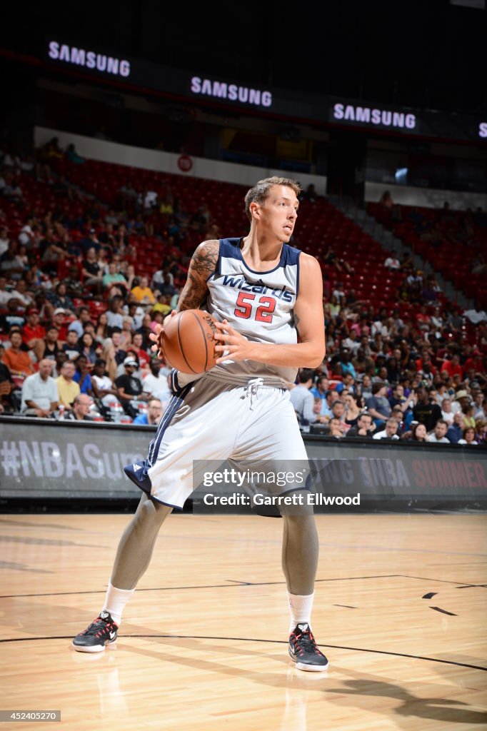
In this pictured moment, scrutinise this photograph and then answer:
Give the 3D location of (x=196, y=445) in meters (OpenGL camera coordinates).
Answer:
(-0.20, -0.34, -3.69)

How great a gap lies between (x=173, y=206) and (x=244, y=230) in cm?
190

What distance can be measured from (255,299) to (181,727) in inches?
72.3

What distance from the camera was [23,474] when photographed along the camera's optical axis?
9.79 meters

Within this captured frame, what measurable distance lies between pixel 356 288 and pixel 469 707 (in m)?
18.5

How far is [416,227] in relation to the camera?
25.9m

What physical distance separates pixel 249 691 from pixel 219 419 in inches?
44.0

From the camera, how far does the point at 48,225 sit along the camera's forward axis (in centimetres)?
1705

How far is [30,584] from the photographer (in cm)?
545

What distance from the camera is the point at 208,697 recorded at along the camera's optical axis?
311cm

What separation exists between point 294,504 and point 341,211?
2290cm

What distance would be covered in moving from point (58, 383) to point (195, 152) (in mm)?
16079

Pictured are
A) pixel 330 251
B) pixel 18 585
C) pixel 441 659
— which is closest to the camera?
pixel 441 659

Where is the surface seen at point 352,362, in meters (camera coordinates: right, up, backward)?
(2.02, 0.06, -15.98)

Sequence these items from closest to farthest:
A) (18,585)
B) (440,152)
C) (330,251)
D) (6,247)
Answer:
(18,585) → (6,247) → (330,251) → (440,152)

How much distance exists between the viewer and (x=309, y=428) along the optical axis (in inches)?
469

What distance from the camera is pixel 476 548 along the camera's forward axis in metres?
8.69

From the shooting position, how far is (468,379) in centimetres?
1773

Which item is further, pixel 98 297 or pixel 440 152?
pixel 440 152

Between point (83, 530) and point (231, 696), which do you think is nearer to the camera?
point (231, 696)

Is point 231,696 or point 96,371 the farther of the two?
point 96,371

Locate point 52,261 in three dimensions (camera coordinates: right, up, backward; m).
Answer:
(-3.55, 1.93, -15.98)

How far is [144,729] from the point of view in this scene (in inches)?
106
